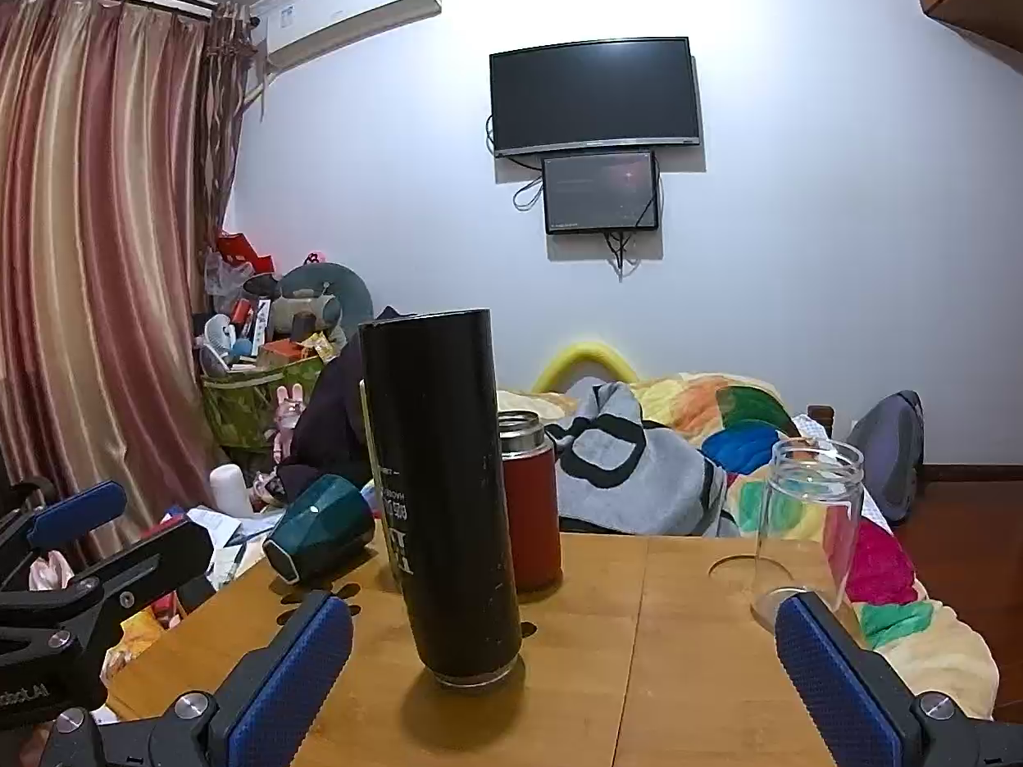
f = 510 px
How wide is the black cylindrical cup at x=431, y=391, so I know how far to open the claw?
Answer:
0.060 m
